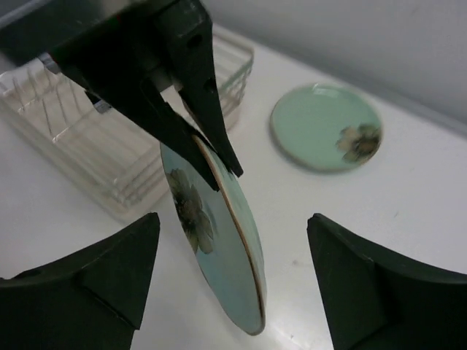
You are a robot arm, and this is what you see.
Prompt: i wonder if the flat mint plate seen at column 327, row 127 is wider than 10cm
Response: Yes

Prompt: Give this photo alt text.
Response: A black robot gripper holds a pale green plate with a flower design near a dish rack, with a similar plate on the table behind.

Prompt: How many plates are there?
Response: Two plates

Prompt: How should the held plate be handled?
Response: Grip its rim firmly but gently

